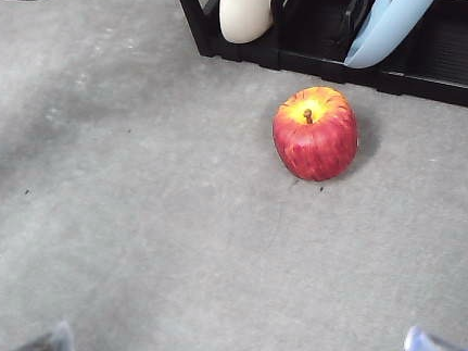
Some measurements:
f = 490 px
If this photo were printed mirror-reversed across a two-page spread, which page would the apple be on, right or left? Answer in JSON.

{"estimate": "left"}

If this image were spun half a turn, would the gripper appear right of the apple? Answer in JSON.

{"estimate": "yes"}

